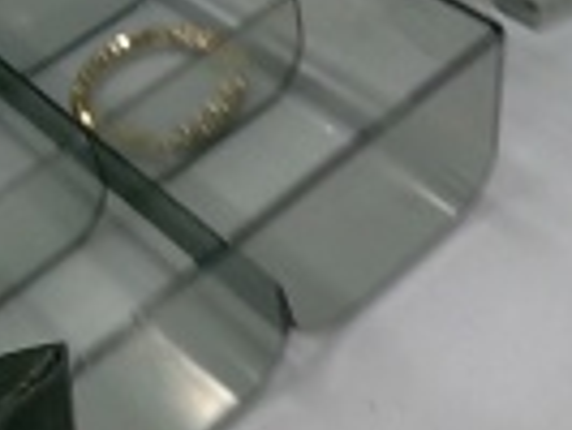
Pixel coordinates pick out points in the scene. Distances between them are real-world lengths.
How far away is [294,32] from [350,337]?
3.03 inches

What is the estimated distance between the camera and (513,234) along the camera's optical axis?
0.653 feet

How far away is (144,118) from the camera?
216 millimetres

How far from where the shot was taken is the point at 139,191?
0.198 m

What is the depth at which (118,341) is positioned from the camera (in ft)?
0.476

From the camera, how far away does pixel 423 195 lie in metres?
0.185

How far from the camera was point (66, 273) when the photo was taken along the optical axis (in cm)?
21.0

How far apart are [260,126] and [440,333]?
0.073 m

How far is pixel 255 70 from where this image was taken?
224mm

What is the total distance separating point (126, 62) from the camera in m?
0.253

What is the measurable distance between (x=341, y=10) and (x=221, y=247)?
7.9 cm

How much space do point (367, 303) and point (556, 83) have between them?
77 millimetres

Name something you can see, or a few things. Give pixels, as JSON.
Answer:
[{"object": "bracelet", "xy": [161, 83]}]

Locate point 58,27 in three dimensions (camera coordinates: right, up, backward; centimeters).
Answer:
(-5.8, 4.8, -25.5)

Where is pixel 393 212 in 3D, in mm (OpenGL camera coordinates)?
(21, 0, -180)
